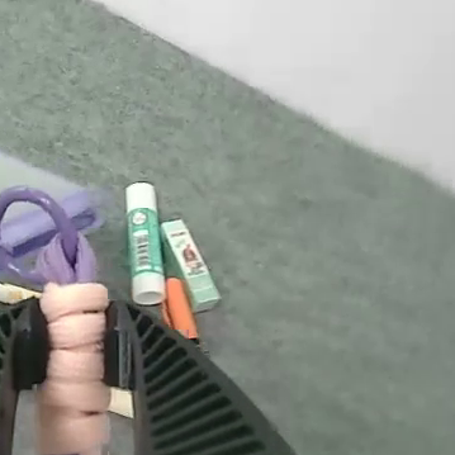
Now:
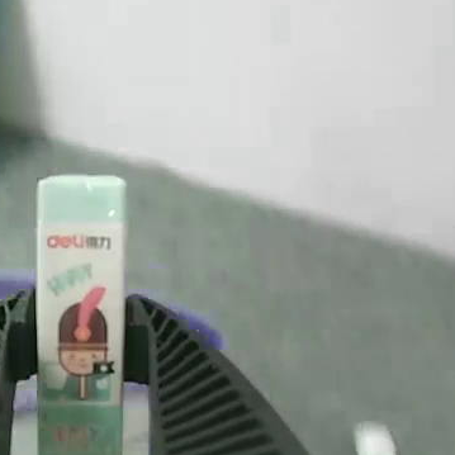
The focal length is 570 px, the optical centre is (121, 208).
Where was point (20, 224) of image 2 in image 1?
out of view
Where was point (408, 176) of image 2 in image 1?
[225, 3]
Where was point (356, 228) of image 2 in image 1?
[173, 47]
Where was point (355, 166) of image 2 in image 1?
out of view
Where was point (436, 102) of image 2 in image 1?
out of view
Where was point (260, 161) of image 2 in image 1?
out of view
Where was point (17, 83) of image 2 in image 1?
out of view
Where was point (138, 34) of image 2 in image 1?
out of view
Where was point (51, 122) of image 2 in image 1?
out of view
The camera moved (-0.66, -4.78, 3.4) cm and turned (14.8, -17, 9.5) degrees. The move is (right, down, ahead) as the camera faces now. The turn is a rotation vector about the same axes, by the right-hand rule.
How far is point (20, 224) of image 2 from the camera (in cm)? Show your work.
In image 1: out of view, so can't triangulate
Estimated depth ≈ 50.1 cm
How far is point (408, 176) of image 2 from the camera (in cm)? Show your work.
In image 1: (225, 3)
Lens distortion: small
Corrected for the turn = (225, 3) rotated by (-14.8, 17, -9.5) degrees = (377, 119)
Parallax in y = 119 − 176 = -57 px
Pixels from centre = 119 − 208 = -89 px
Depth = (focal length × move down − pixels from centre × move ahead) / parallax = (570 × (-4.78) − (-89) × 3.4) / (-57) = (-2724.6 − (-302.6)) / (-57) = -2422 / (-57) = 42.5 cm
